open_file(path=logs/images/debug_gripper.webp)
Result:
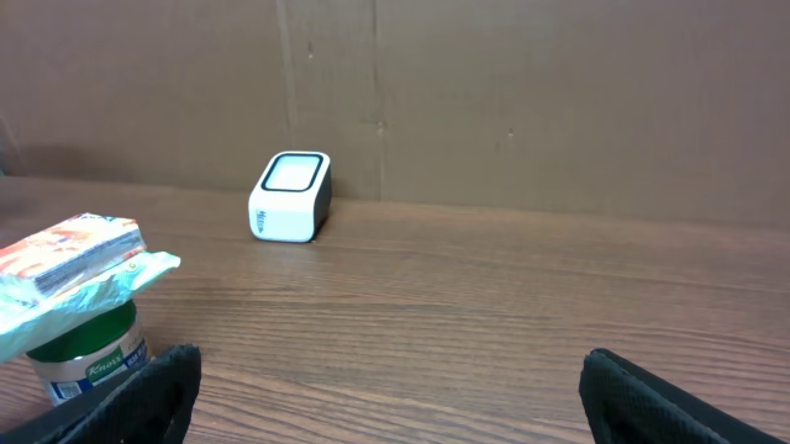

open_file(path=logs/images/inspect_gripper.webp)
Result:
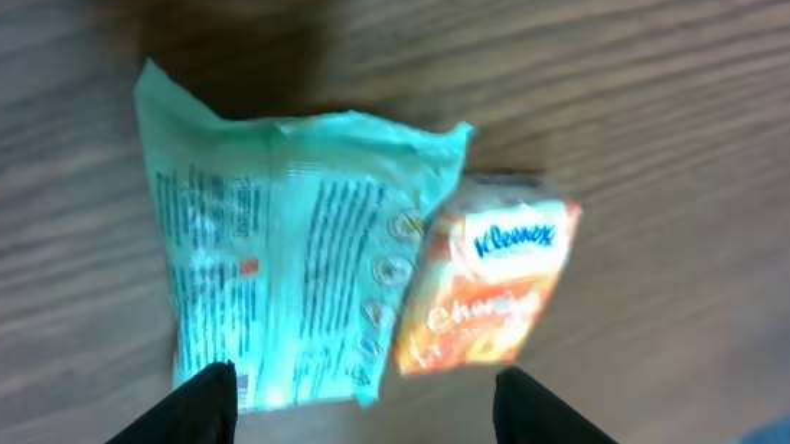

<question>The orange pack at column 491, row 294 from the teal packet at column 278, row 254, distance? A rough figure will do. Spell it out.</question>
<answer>three inches</answer>
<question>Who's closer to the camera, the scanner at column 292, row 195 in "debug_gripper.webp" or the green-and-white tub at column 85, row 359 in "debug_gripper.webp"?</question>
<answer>the green-and-white tub</answer>
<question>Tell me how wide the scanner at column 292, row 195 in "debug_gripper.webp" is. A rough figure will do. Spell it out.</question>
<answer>four inches</answer>
